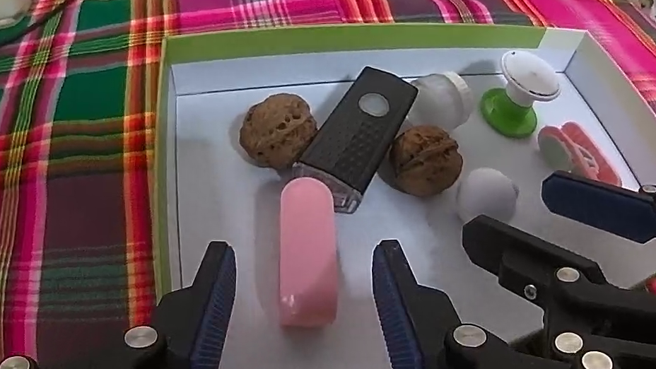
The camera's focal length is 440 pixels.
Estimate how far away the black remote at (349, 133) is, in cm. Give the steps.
Actual size ≈ 2.7 cm
Edge pixels: (325, 120), (387, 155)
Size in pixels = sqrt((387 - 325)^2 + (155 - 120)^2) = 71 px
Depth = focal length * actual size / size in pixels = 440 * 2.7 / 71 = 16.7 cm
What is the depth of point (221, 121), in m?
0.192
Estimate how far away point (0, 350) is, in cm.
11.6
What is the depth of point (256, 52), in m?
0.190
